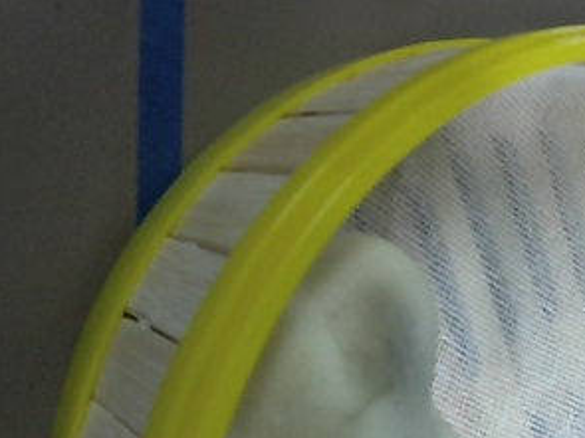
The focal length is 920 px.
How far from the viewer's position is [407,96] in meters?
0.175

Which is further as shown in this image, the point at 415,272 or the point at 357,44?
the point at 357,44

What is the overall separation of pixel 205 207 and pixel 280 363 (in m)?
0.036

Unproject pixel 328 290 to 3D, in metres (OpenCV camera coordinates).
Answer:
(0.007, 0.015, 0.190)

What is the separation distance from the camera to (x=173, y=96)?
0.209 metres

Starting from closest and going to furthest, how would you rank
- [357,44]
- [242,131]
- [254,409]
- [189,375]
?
[189,375] → [254,409] → [242,131] → [357,44]

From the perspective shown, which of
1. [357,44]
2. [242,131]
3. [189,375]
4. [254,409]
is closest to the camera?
[189,375]

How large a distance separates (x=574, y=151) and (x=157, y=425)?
0.133 m

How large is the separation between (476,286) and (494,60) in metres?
0.066

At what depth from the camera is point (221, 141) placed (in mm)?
210

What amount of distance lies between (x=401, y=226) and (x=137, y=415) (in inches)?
3.00

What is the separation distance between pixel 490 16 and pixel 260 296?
0.124m

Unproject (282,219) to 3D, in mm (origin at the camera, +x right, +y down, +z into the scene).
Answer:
(-2, 0, 163)

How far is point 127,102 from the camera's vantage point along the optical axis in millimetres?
204

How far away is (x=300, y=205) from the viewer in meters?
0.164

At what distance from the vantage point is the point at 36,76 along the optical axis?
196mm

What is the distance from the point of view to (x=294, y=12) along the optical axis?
0.720 feet

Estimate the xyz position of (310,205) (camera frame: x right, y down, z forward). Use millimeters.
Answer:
(3, -2, 164)

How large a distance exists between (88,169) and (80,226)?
1.2cm

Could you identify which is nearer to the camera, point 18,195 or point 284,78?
point 18,195

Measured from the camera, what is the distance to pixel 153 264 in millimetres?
194

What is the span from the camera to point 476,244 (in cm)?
22.5
